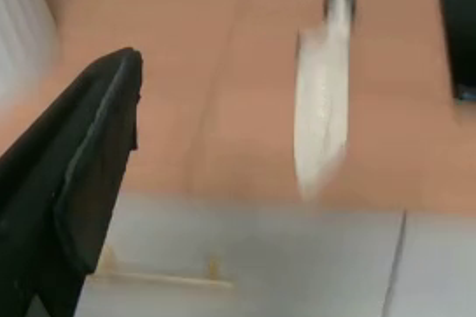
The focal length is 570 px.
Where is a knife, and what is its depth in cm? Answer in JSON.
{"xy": [322, 93], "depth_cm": 45.4}
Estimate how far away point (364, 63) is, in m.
0.50
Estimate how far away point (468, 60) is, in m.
0.51
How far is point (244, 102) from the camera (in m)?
0.46
